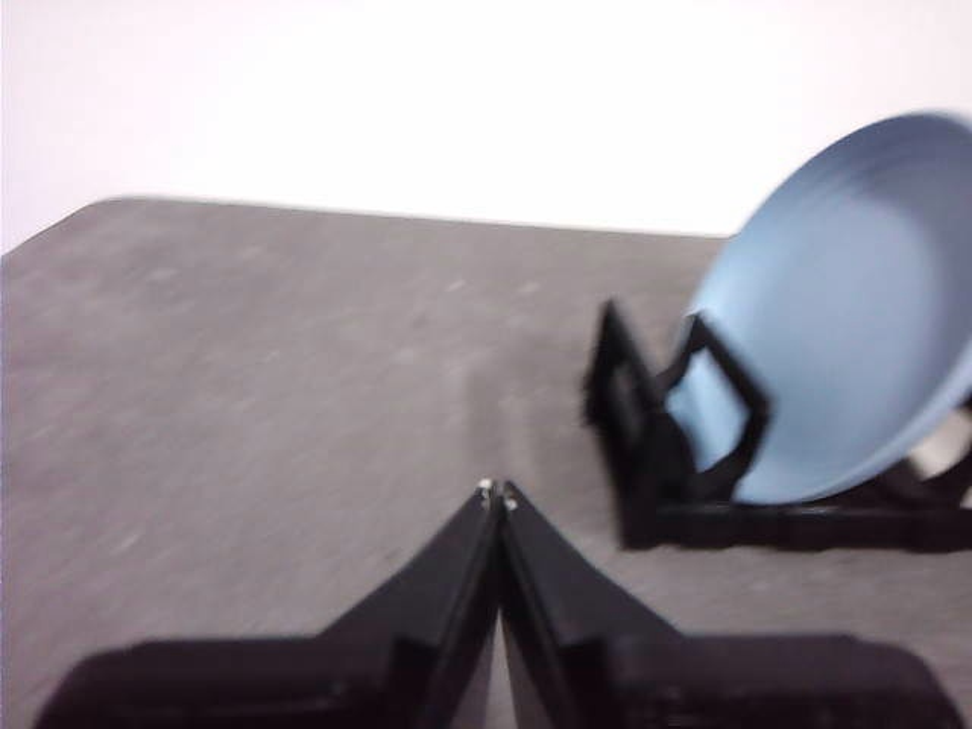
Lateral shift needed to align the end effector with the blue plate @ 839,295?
right by 7.0 in
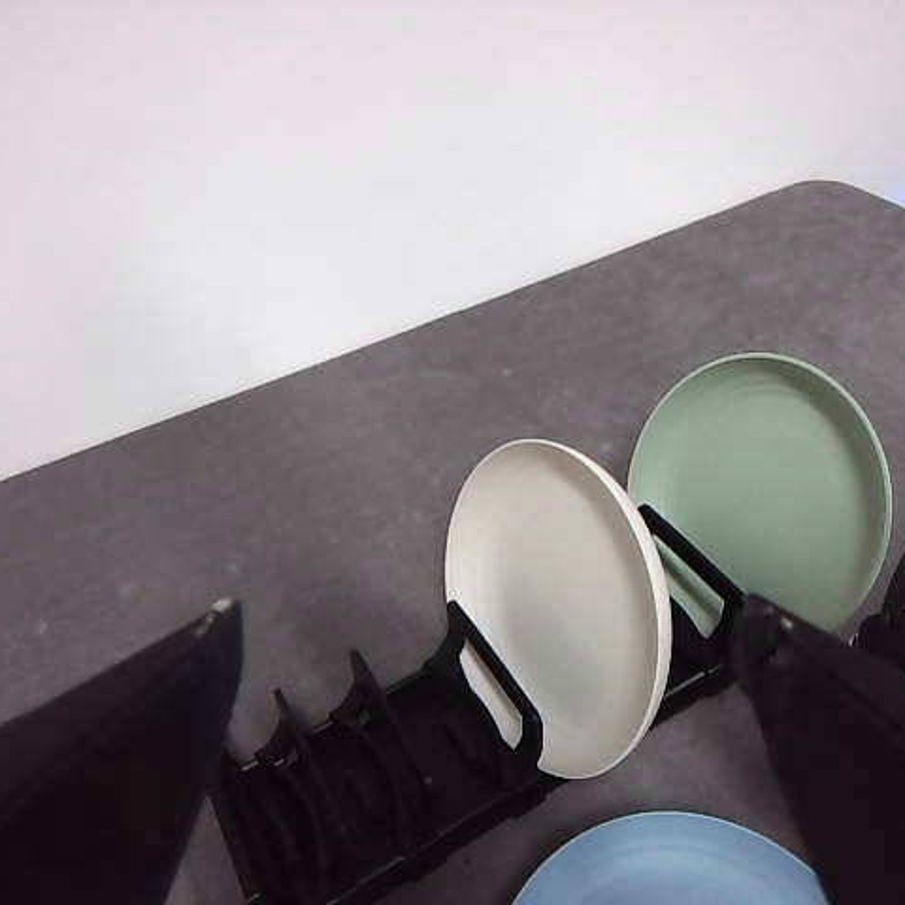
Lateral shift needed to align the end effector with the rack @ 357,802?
left by 3.2 in
